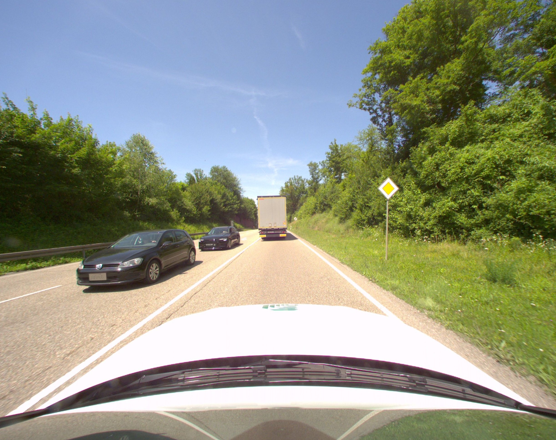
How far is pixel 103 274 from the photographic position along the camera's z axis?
5386mm

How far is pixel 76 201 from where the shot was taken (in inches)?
628

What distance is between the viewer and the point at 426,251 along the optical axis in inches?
344

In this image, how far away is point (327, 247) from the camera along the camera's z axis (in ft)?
39.9

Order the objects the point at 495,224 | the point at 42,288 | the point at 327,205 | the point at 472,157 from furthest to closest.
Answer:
1. the point at 327,205
2. the point at 472,157
3. the point at 495,224
4. the point at 42,288

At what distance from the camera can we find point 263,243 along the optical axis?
17.3 metres

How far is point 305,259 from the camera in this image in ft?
28.7

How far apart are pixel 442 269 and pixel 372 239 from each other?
8184mm

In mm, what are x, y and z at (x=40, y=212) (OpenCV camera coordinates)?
(-14928, -458, 13806)

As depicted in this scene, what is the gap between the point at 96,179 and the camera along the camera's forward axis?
16397mm

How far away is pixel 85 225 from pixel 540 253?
23.1m

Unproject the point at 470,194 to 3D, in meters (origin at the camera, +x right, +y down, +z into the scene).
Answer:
(7.77, -1.02, 8.98)

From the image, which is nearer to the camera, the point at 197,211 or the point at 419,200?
the point at 419,200

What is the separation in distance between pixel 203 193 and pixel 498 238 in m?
39.1

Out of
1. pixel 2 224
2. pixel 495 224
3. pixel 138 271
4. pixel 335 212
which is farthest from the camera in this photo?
pixel 335 212

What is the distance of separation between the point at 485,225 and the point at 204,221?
4328 centimetres

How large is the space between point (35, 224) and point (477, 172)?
22.8 m

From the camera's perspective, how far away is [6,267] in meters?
9.15

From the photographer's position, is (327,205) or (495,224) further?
(327,205)

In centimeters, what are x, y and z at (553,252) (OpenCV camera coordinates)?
(696, 82, 560)

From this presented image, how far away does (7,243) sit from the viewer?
1076cm

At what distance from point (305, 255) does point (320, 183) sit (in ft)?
204

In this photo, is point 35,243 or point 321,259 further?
point 35,243
